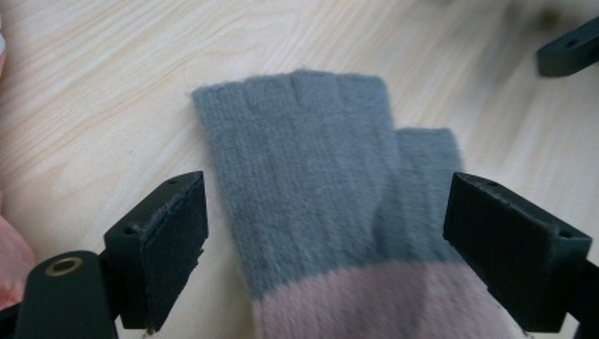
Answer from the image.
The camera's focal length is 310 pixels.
Determine the distance from the glove seen at (311, 175) to point (125, 19).
a) 14.2 cm b) 21.4 cm
a
distance from camera to the glove seen at (311, 175)?
a) 43.7 cm b) 8.5 cm c) 14.7 cm d) 25.4 cm
c
Tell me the distance between the camera and point (122, 165).
a) 14.0 cm b) 21.5 cm
a
